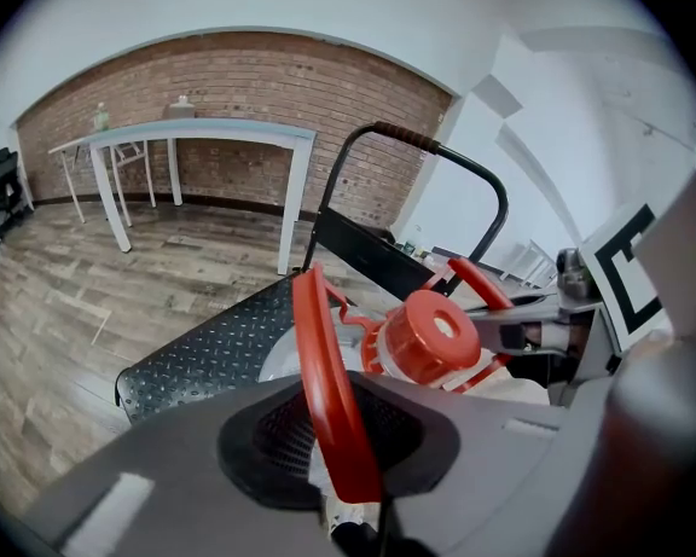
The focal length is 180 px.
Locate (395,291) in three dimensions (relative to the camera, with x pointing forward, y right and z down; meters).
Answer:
(0.562, 0.150, 0.041)

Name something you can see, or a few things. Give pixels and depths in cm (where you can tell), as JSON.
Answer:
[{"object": "white worktop", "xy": [199, 132], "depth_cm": 42.9}, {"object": "brick wall", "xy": [248, 82]}]

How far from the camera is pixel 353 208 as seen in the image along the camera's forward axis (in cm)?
154.7

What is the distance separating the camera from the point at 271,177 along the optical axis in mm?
1233

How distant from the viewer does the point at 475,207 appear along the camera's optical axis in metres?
1.622

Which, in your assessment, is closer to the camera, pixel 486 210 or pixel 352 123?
pixel 352 123

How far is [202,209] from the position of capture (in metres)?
1.187

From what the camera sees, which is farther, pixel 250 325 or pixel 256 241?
pixel 256 241

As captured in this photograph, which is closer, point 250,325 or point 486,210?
point 250,325

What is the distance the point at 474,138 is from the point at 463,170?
26.9cm

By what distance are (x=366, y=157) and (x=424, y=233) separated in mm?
813

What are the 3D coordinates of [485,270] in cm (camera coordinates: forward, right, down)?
(224.0, 190.7, -12.3)

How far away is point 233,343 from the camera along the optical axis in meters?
0.484

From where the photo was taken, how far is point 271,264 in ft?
3.356

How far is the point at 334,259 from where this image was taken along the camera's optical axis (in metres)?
1.274

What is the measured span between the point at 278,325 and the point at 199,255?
757 mm

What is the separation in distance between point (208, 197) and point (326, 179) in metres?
1.017

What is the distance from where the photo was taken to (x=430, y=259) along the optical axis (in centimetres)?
173.3
